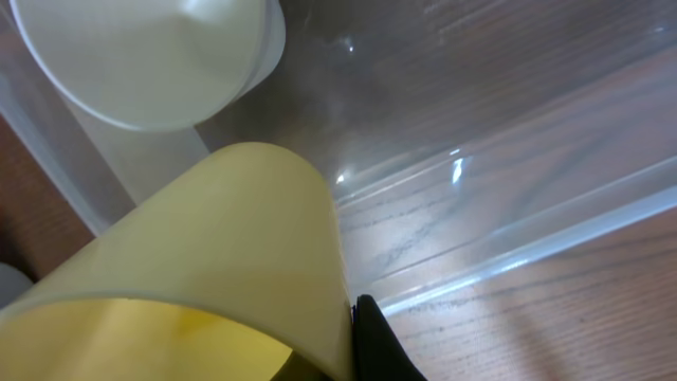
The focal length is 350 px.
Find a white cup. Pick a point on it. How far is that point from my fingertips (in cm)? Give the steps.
Where the fingertips would meet: pixel (337, 312), depth ≈ 9.5 cm
White cup: pixel (151, 61), depth ≈ 11.3 cm
Ahead = object depth − fingertip depth = 11.3 − 9.5 = 1.8 cm
Right of the fingertips ≈ -6.2 cm
Down from the fingertips ≈ -7.7 cm
Total distance = √(ahead² + right² + down²) = √(1.8² + (-6.2)² + (-7.7)²) = 10.0 cm
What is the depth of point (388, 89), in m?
0.19
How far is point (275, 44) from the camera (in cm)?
17.8
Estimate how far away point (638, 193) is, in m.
0.20
